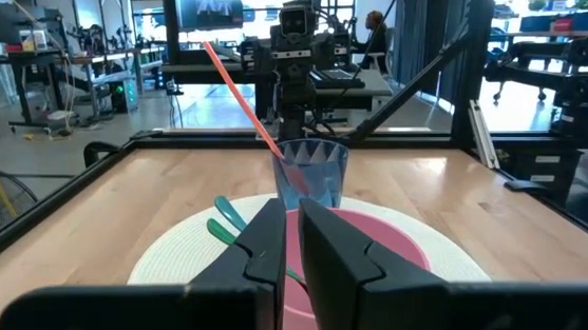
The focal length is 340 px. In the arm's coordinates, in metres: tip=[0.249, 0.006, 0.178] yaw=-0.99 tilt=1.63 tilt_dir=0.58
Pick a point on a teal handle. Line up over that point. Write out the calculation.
Teal handle: at (224, 206)
Where the gripper would land: below the picture
Error right in the picture ≈ -0.042 m
Error up in the picture ≈ 0.179 m
Picture right, in the arm's axes = (cos(yaw), sin(yaw)) = (cos(-0.99), sin(-0.99)) = (0.549, -0.836)
Picture up, in the arm's axes = (-sin(yaw), cos(yaw)) = (0.836, 0.549)
Move = error right × picture right + error up × picture up = -0.042 × (0.549, -0.836) + 0.179 × (0.836, 0.549) = (0.127, 0.133) m
New position = tip + move = (0.249, 0.006) + (0.127, 0.133) = (0.376, 0.139) m
Distance to move = √(0.127² + 0.133²) = 0.184 m
Already lined up (within 0.02 m)? 0.184 ≥ 0.02, so no
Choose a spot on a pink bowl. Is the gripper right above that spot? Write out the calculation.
Pink bowl: at (385, 234)
Where the gripper would land: below the picture
Error right in the picture ≈ 0.104 m
Error up in the picture ≈ 0.175 m
Picture right, in the arm's axes = (cos(yaw), sin(yaw)) = (cos(-0.99), sin(-0.99)) = (0.549, -0.836)
Picture up, in the arm's axes = (-sin(yaw), cos(yaw)) = (0.836, 0.549)
Move = error right × picture right + error up × picture up = 0.104 × (0.549, -0.836) + 0.175 × (0.836, 0.549) = (0.203, 0.009) m
New position = tip + move = (0.249, 0.006) + (0.203, 0.009) = (0.452, 0.015) m
Distance to move = √(0.203² + 0.009²) = 0.203 m
Lined up (within 0.02 m)? 0.203 ≥ 0.02, so no
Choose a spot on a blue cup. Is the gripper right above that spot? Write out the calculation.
Blue cup: at (310, 169)
Where the gripper would land: below the picture
Error right in the picture ≈ 0.045 m
Error up in the picture ≈ 0.242 m
Picture right, in the arm's axes = (cos(yaw), sin(yaw)) = (cos(-0.99), sin(-0.99)) = (0.549, -0.836)
Picture up, in the arm's axes = (-sin(yaw), cos(yaw)) = (0.836, 0.549)
Move = error right × picture right + error up × picture up = 0.045 × (0.549, -0.836) + 0.242 × (0.836, 0.549) = (0.227, 0.095) m
New position = tip + move = (0.249, 0.006) + (0.227, 0.095) = (0.476, 0.101) m
Distance to move = √(0.227² + 0.095²) = 0.246 m
Lined up (within 0.02 m)? 0.246 ≥ 0.02, so no
